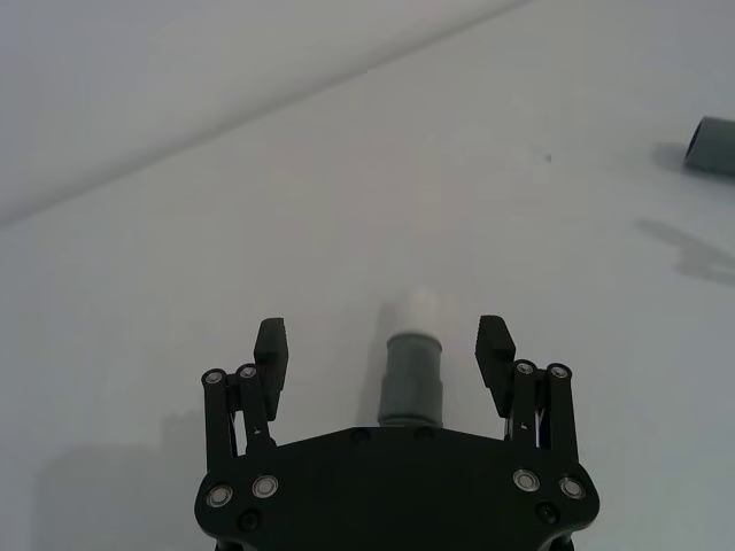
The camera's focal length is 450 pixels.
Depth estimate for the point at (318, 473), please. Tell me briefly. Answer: Somewhere near 10.7 cm.
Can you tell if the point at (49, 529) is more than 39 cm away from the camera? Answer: no
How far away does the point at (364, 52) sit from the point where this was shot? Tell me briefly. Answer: 40.1 cm.
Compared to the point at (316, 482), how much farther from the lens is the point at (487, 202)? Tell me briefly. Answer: 18.1 cm, approximately.
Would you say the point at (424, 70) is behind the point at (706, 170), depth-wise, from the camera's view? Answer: yes
